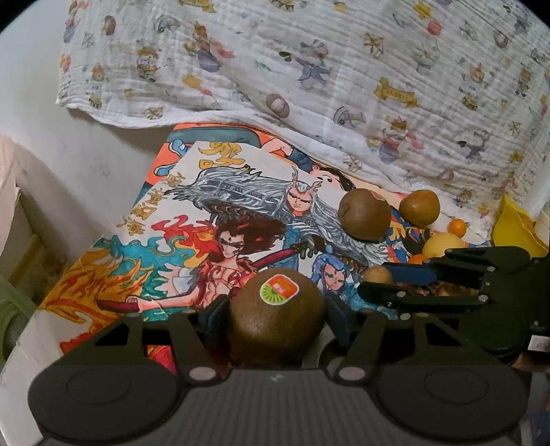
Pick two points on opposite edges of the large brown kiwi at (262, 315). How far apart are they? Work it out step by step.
Physical size ≈ 5.4 cm
Edges: (229, 314), (324, 319)
Apparent size = √((324 - 229)² + (319 - 314)²) = 95 px
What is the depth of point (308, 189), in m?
0.306
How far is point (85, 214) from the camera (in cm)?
52.0
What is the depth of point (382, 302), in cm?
18.9
